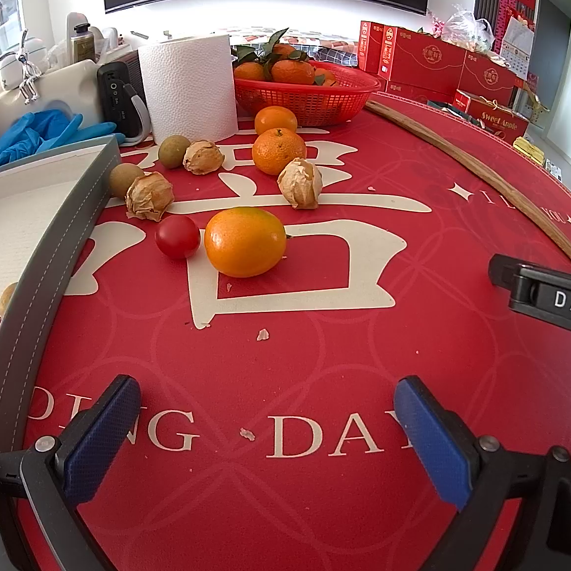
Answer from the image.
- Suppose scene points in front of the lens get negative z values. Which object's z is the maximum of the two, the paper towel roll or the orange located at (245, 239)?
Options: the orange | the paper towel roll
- the orange
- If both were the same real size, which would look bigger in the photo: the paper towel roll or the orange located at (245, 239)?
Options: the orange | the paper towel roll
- the orange
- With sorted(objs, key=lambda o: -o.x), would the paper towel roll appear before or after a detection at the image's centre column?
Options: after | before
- after
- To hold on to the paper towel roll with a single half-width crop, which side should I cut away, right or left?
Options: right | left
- right
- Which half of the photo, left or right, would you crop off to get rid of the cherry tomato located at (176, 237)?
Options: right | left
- left
